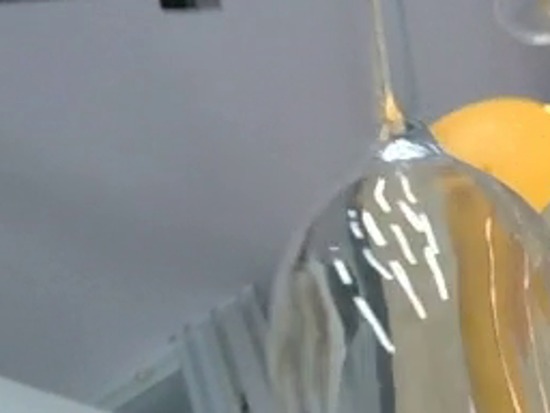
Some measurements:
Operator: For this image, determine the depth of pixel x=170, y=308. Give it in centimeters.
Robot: 91.8 cm
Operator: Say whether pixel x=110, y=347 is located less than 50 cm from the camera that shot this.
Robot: Nope
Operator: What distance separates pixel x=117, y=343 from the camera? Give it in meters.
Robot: 0.924 m
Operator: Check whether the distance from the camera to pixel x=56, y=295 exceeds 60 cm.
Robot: Yep
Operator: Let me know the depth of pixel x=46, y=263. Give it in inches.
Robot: 33.8 in
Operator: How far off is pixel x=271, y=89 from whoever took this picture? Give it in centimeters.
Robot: 80.9 cm
